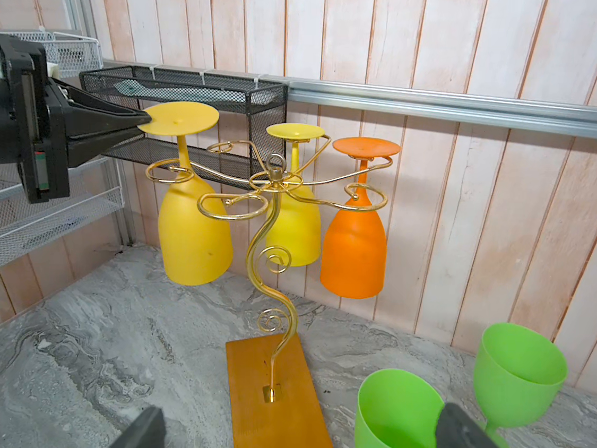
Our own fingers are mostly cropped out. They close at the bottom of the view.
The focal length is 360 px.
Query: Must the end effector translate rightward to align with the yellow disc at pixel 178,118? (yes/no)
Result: No.
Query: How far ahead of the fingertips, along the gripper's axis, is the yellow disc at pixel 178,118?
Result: 27.3 centimeters.
